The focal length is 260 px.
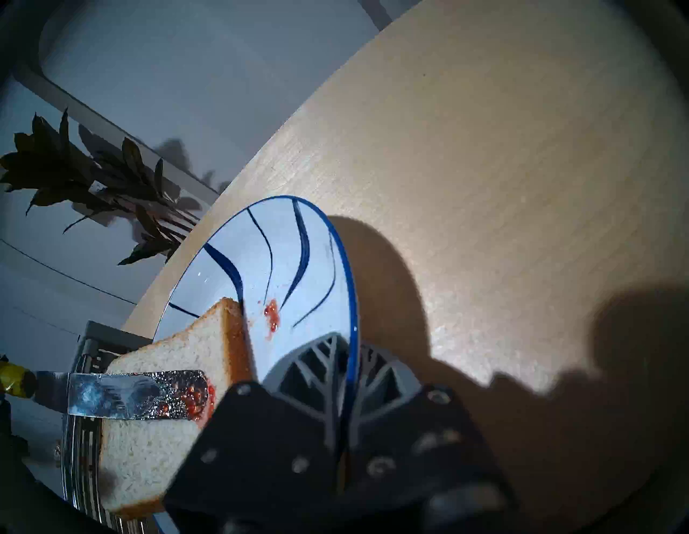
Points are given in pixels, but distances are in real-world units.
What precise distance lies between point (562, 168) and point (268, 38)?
1.41 m

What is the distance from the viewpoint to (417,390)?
2.84 inches

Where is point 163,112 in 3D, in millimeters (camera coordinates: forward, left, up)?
(1230, 956, 830)

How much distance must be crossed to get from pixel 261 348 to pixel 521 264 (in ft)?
0.43

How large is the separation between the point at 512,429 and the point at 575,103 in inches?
5.73

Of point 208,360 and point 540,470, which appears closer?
point 540,470

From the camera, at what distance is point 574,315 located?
7.5cm

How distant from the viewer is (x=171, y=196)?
1380mm

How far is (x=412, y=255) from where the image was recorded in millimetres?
125

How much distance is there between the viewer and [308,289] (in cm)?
13.6

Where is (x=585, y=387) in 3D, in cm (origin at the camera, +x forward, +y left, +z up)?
(6.5, -7.5, -3.7)

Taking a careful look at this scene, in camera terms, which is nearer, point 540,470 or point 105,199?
point 540,470

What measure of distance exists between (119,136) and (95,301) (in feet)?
4.42

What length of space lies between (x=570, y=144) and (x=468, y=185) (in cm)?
4.9

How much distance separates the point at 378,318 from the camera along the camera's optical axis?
0.403 feet

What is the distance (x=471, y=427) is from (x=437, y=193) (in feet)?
0.35

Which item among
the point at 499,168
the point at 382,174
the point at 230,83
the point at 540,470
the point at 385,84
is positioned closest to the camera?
the point at 540,470

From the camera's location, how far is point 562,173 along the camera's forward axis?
0.09 meters

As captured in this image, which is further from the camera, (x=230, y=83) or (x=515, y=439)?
(x=230, y=83)

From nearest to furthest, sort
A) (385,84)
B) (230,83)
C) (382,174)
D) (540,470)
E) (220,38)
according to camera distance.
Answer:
(540,470) → (382,174) → (385,84) → (220,38) → (230,83)

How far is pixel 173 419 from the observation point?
0.12 m

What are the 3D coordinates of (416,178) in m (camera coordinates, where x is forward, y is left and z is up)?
(0.144, -0.042, 0.050)

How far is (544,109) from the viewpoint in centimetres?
10.8
